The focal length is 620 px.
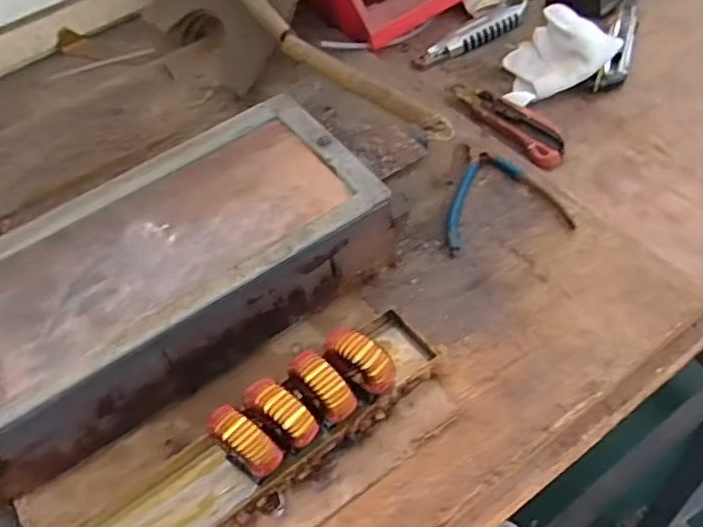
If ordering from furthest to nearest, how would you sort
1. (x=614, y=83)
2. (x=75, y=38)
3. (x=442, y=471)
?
1. (x=75, y=38)
2. (x=614, y=83)
3. (x=442, y=471)

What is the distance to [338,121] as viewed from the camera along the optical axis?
1.787ft

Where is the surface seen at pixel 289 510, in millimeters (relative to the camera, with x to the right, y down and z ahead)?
(-39, 161, 405)

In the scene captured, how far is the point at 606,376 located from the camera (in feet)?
1.393

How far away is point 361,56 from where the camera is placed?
734 millimetres

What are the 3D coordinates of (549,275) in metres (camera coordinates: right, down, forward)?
(0.160, 0.010, 0.488)

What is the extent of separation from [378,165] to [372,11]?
1.043 feet

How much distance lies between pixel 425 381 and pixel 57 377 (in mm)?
238

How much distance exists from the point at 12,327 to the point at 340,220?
230mm

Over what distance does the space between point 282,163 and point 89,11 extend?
0.538 m

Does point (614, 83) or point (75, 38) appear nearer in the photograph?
point (614, 83)

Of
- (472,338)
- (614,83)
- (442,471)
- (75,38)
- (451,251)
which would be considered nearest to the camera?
(442,471)

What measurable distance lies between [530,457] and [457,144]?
0.313 m

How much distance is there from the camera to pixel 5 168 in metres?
0.703

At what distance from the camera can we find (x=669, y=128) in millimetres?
606

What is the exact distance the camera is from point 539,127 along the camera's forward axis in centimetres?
61.5

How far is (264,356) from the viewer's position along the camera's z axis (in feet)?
1.600

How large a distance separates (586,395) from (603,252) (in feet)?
0.420

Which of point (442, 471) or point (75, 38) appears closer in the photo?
point (442, 471)

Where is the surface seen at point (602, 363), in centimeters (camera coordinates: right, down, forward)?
(18.1, 7.2, 43.1)

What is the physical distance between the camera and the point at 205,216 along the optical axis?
1.576 feet

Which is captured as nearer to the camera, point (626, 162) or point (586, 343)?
point (586, 343)

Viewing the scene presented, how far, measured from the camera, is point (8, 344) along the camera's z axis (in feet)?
1.423
